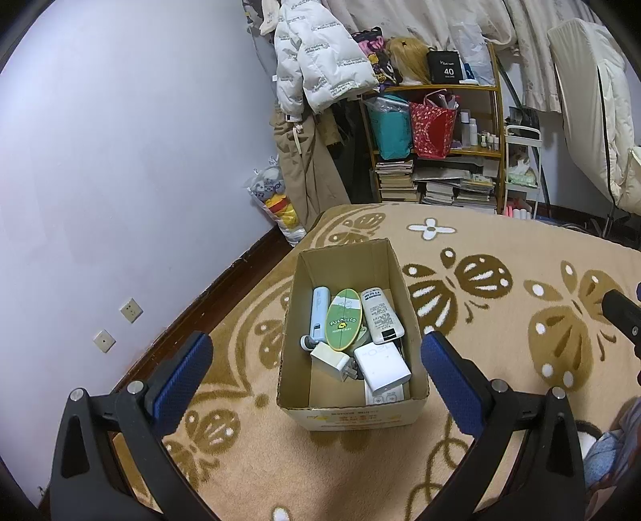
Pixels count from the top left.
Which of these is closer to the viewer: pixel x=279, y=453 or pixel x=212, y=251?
Pixel x=279, y=453
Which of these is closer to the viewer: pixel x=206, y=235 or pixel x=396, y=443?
Pixel x=396, y=443
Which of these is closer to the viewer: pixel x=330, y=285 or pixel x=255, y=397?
Pixel x=255, y=397
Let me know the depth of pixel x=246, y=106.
115.3 centimeters
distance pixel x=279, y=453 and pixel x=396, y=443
14.5 centimeters
